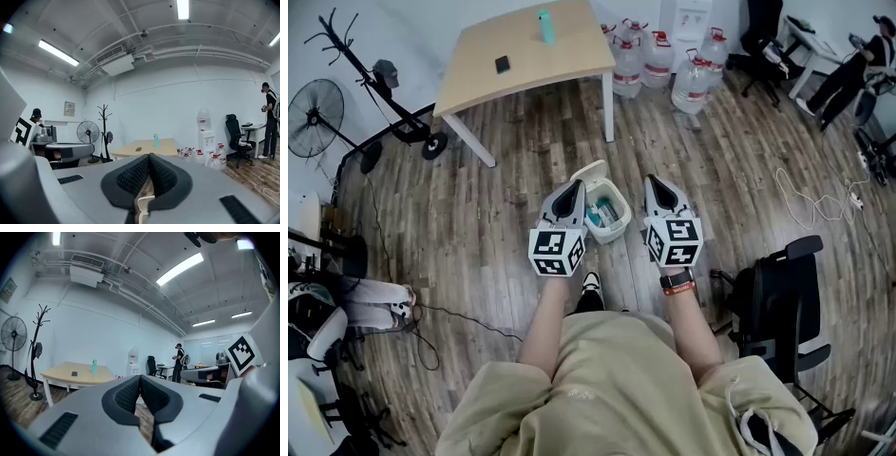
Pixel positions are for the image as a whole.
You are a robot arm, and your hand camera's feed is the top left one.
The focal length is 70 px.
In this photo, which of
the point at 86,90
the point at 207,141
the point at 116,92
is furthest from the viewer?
the point at 86,90

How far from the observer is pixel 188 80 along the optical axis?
2.033 m

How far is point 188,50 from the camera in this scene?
1634 millimetres

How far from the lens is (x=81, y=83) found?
137.18 inches

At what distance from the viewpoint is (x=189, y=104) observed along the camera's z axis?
1.915 metres

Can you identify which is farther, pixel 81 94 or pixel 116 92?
pixel 81 94

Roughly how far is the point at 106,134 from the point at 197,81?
10.450ft

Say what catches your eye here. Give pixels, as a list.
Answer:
- bin [142, 205]

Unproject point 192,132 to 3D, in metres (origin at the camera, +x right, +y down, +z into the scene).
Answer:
(1.434, 0.572, 1.754)

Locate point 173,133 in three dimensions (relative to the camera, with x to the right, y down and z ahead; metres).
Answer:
(0.937, 0.605, 1.950)

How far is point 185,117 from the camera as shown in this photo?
74.79 inches

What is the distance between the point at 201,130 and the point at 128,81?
2924mm

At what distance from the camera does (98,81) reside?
354.0 cm

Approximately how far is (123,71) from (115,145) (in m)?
2.768

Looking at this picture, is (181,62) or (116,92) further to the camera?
(116,92)

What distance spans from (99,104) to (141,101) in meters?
2.016

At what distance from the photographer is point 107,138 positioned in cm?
201.6

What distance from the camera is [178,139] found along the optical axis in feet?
6.128
